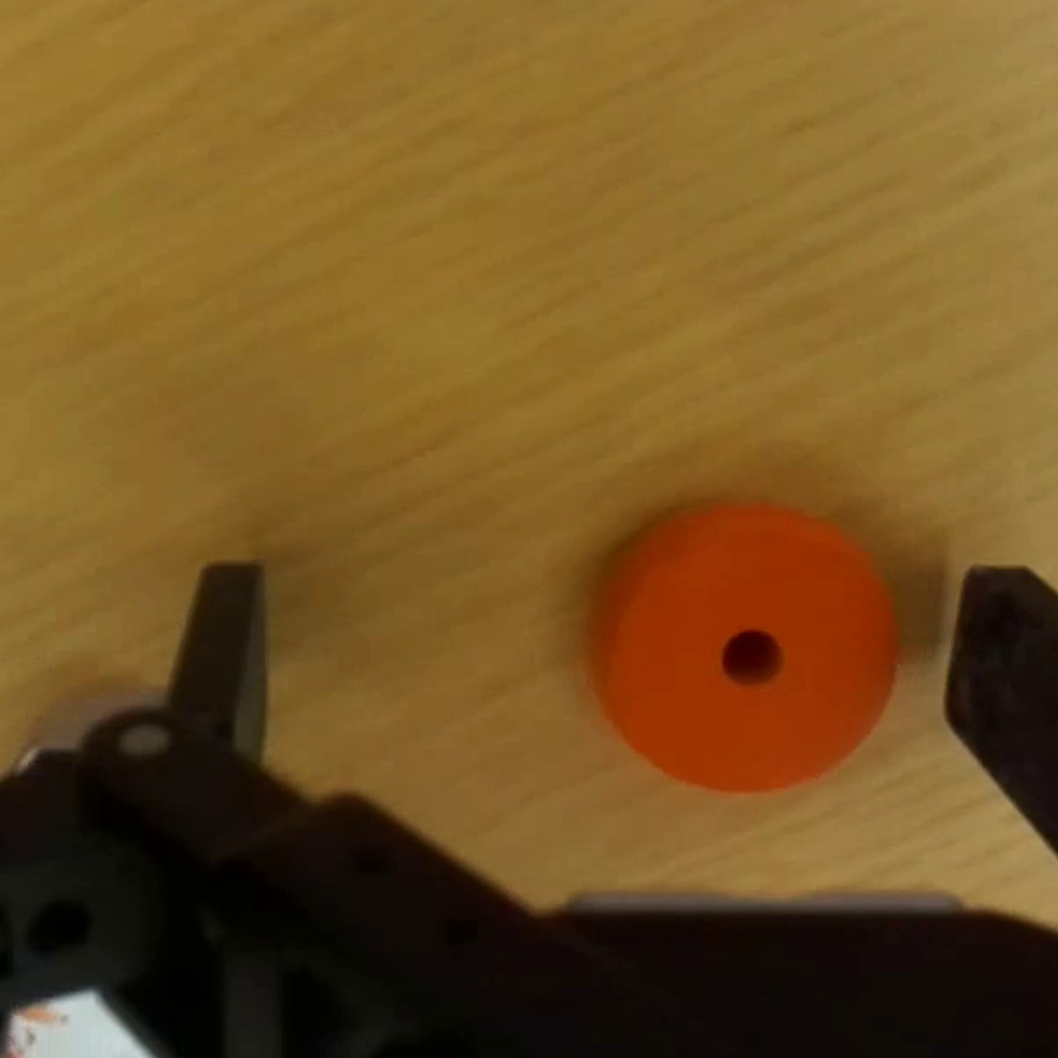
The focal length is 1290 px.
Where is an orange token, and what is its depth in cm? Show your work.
Location: (744, 624)
Opposite edges: (594, 647), (897, 647)
Apparent span = 897 − 594 = 303 px
Physical span ≈ 3.6 cm
Distance = focal length × physical span / apparent span = 1290 × 3.6 / 303 = 15.3 cm
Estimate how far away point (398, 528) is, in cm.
16.1
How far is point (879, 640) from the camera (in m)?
0.156
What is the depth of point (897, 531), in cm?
16.2
